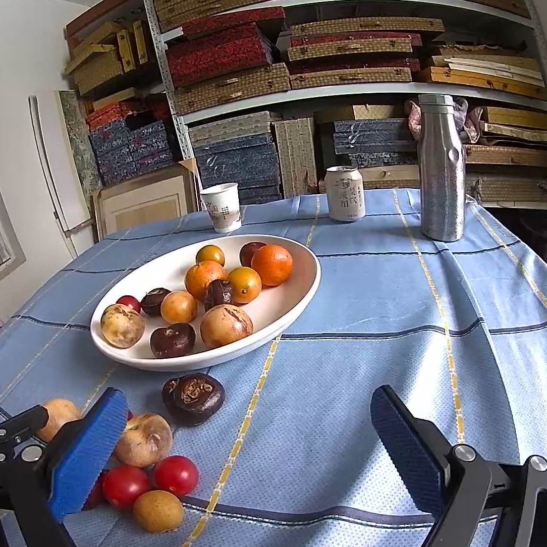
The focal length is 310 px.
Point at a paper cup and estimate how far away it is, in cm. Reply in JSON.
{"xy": [222, 201], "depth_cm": 53.2}
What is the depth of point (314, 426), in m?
0.192
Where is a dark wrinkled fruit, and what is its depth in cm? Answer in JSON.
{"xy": [191, 398], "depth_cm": 21.0}
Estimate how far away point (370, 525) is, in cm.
12.0
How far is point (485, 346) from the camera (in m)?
0.190
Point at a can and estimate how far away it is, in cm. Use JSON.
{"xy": [343, 181], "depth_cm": 44.9}
